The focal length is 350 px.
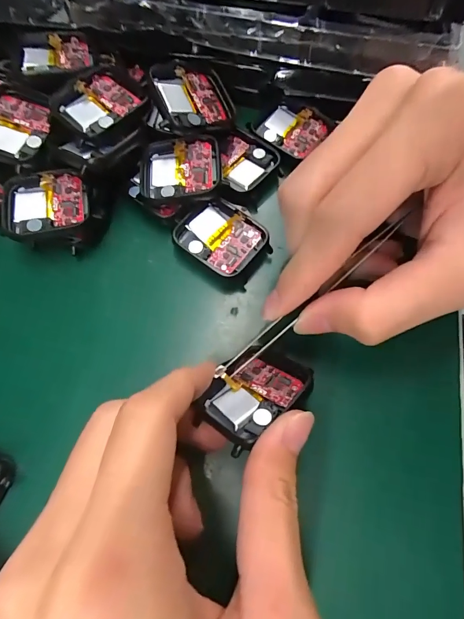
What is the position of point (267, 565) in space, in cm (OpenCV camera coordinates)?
(1.0, 7.3, 10.0)

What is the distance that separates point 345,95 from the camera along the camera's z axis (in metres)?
0.204

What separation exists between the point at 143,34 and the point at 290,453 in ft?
0.724

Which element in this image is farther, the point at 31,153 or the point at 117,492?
the point at 31,153

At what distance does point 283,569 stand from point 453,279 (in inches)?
4.26

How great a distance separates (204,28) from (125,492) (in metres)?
0.215

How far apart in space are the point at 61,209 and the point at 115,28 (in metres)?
0.103

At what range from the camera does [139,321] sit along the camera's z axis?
0.190 metres

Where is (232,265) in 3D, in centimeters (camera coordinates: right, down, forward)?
(0.0, -2.2, 17.8)

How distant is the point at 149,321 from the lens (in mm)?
191

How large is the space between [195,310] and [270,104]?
13.6 centimetres

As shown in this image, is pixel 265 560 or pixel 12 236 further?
pixel 12 236

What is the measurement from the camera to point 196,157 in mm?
186

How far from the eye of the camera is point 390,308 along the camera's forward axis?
0.417 feet

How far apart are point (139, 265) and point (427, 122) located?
142mm

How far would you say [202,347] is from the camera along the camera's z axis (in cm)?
19.2

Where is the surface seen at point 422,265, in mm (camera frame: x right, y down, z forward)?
(68, -16, 126)

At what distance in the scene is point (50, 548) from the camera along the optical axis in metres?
0.086

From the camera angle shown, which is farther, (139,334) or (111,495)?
(139,334)

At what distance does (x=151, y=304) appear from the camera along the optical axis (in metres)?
0.191

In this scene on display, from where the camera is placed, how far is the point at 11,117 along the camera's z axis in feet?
0.600
